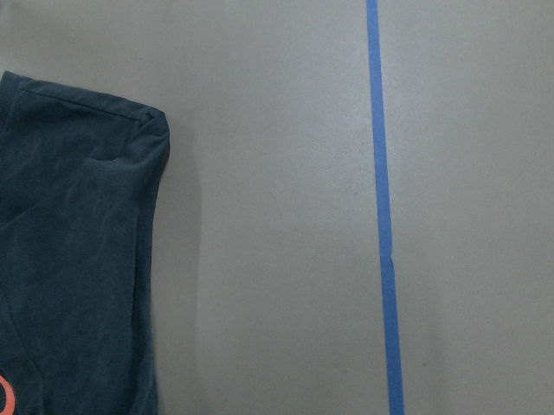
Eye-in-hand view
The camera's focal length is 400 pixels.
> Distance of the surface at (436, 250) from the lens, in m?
0.300 metres
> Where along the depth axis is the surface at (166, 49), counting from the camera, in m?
0.375 metres
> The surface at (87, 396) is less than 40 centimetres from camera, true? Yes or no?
yes
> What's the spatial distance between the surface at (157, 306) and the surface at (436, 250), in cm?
21.6 centimetres
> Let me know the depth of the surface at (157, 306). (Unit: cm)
30.8 centimetres
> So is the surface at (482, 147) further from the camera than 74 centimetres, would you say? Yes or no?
no
